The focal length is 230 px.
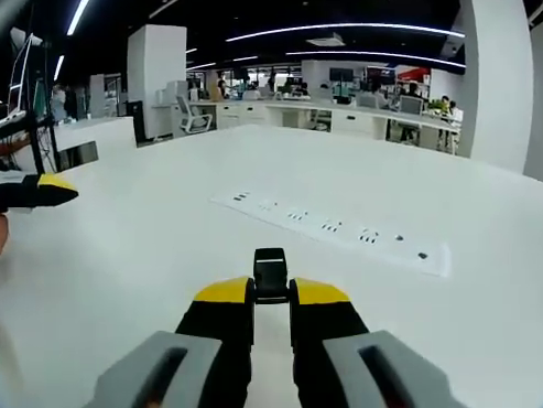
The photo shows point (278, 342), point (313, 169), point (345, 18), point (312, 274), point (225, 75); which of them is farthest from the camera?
point (225, 75)

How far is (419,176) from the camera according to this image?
38.0 centimetres

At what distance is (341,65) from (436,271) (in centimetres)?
533.1

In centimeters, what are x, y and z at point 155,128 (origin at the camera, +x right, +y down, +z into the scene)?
(-235.8, -147.8, 410.7)

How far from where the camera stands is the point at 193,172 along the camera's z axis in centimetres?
40.0

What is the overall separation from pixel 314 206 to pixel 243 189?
0.355 feet

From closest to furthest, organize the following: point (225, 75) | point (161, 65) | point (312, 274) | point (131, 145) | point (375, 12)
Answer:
point (312, 274), point (131, 145), point (375, 12), point (161, 65), point (225, 75)

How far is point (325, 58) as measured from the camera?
14.455ft

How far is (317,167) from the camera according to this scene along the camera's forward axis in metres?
0.427

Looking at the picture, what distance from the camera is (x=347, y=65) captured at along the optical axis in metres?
4.224

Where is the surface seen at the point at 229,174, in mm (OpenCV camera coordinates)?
(-72, -49, 391)

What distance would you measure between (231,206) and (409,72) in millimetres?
5996

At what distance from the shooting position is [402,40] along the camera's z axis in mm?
3665

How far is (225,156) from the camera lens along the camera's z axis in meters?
0.495

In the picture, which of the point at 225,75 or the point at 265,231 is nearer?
the point at 265,231

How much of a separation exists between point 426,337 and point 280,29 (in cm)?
529.5

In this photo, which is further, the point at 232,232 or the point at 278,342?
the point at 232,232

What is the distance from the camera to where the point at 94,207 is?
0.271 metres

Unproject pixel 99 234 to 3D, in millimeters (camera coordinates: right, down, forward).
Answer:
(-202, 42, 218)

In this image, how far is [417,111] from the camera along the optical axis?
2.928 m

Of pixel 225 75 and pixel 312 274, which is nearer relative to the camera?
pixel 312 274

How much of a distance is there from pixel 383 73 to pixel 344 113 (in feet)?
9.556

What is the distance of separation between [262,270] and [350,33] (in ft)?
18.266
